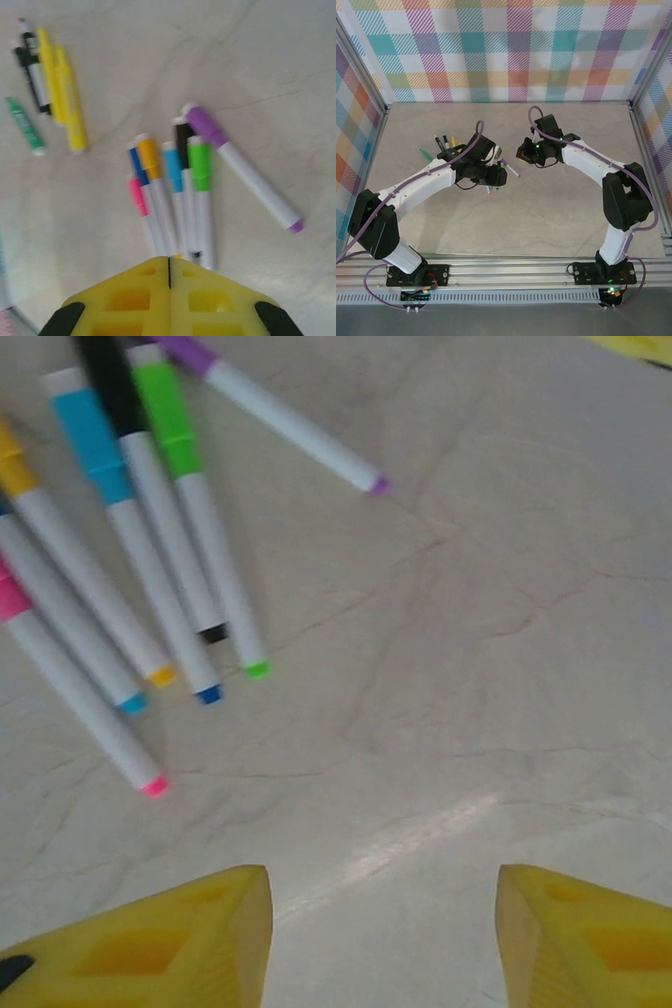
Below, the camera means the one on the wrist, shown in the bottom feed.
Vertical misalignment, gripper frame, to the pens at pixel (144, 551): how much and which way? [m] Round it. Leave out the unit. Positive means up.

+0.03

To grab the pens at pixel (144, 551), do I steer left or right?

left

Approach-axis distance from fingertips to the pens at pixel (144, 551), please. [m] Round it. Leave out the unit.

0.12

